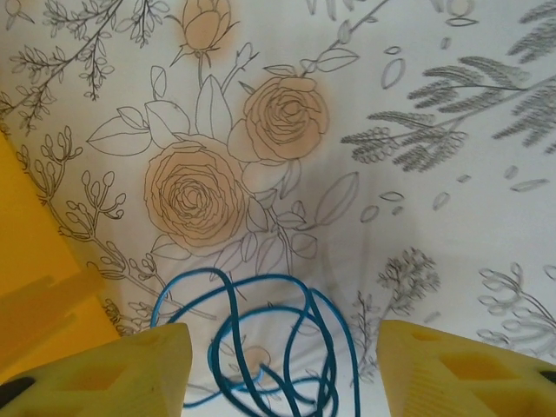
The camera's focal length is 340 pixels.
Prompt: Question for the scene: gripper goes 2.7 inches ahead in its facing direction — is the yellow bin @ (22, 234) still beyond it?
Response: No.

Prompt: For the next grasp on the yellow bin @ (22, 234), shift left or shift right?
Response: left

